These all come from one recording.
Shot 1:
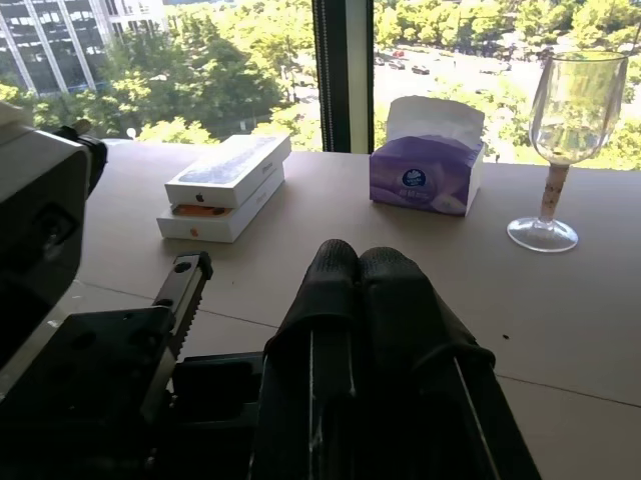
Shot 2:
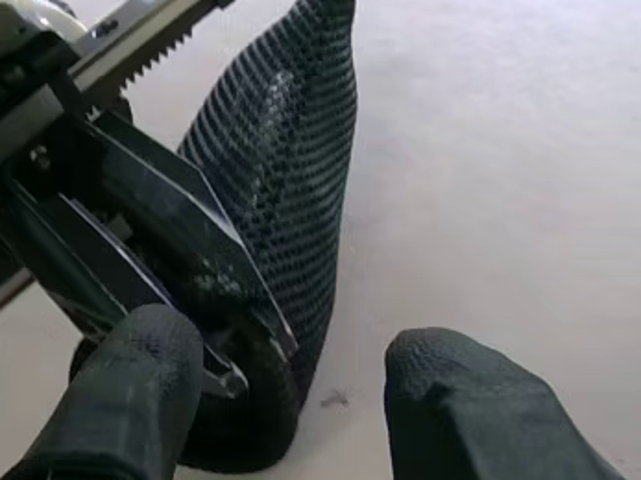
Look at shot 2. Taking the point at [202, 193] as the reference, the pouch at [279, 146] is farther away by 59 mm.
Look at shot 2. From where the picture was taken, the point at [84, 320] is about 134 mm away.
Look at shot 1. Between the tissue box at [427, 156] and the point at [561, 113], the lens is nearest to the point at [561, 113].
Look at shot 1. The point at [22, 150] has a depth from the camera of 81 mm.
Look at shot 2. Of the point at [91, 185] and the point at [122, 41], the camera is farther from the point at [122, 41].
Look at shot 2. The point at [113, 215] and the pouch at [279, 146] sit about 71 mm from each other.
